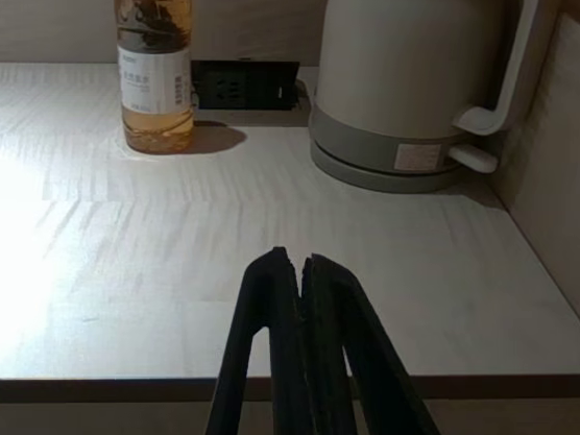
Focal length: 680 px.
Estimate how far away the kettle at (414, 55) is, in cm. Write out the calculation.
Actual span ~ 16.8 cm
Endpoints: (323, 32), (534, 85)
Span in pixels = sqrt((534 - 323)**2 + (85 - 32)**2) = 218 px
Depth = focal length * actual span / span in pixels = 680 * 16.8 / 218 = 52.4 cm
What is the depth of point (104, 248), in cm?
48.1
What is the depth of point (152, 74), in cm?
55.5
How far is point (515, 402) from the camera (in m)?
0.420
